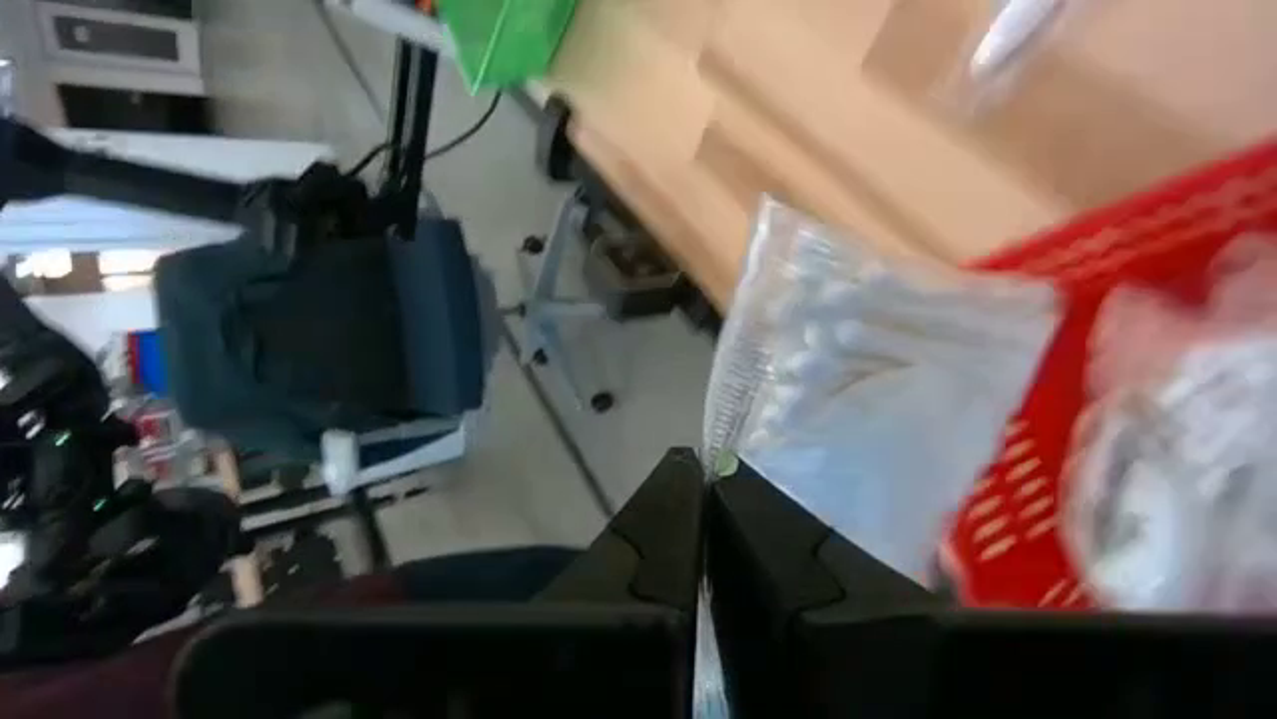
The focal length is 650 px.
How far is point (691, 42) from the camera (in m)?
0.362
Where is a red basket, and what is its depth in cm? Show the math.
Position in the image: (1146, 240)
Endpoints: (959, 591), (1153, 191)
Size in the image = sqrt((1153 - 959)**2 + (591 - 191)**2) = 445 px
Actual size ~ 13.1 cm
Depth = focal length * actual size / size in the image = 650 * 13.1 / 445 = 19.1 cm
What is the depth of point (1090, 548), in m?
0.162
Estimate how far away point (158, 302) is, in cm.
159.8
